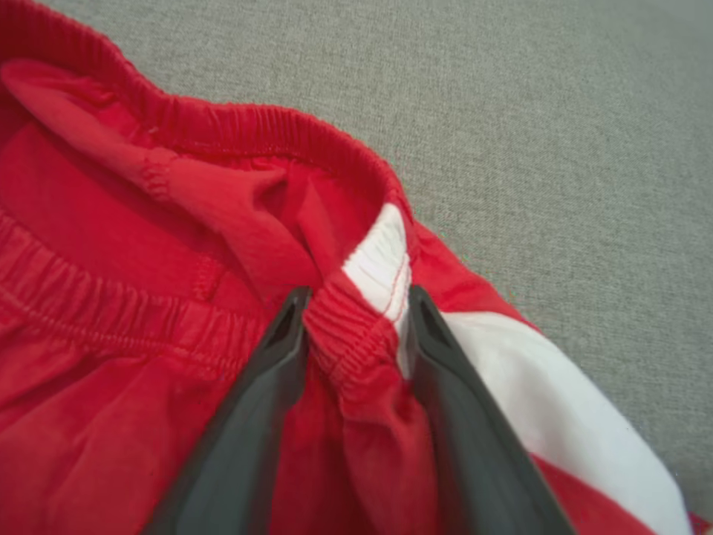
Report the point-to-point distance between pixel column 191, row 122 and pixel column 101, row 253.
[a] 12 cm [b] 5 cm
[b] 5 cm
dist pixel column 159, row 381 to pixel column 582, row 29?
[a] 14 cm [b] 29 cm
[b] 29 cm
Depth-wise, pixel column 632, row 270 or pixel column 77, row 287: which comes first?
[a] pixel column 632, row 270 [b] pixel column 77, row 287
[b] pixel column 77, row 287
Estimate depth: pixel column 376, row 111.
[a] 9 cm [b] 5 cm [c] 15 cm [d] 3 cm
[c] 15 cm
